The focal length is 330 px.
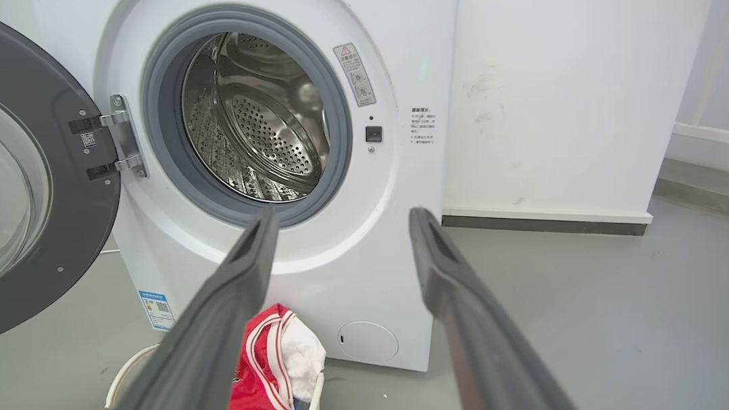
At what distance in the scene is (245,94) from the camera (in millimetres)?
839

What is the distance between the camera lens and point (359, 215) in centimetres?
52.0

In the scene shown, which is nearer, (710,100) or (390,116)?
(390,116)

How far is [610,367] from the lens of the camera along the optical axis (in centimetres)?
67.0

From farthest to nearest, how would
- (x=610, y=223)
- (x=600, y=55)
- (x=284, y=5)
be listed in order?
(x=610, y=223) > (x=600, y=55) > (x=284, y=5)

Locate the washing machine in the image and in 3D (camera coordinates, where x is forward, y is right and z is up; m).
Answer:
(401, 39), at (0.384, 0.042, 0.192)

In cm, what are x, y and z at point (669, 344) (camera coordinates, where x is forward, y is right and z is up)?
(71.0, 62.5, -28.8)

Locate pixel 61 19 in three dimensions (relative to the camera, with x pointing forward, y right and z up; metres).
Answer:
(0.426, -0.434, 0.267)

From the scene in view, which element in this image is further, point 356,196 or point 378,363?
point 378,363

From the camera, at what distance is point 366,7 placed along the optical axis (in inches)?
14.75

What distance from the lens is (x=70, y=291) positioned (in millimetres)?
891

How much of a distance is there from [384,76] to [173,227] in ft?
1.50

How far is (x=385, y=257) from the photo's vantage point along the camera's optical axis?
0.53 metres

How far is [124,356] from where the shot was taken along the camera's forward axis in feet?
2.28

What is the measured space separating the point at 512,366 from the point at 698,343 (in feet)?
3.14

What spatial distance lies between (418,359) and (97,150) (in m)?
0.65

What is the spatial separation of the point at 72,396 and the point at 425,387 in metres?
0.70

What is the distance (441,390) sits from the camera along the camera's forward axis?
2.091 ft
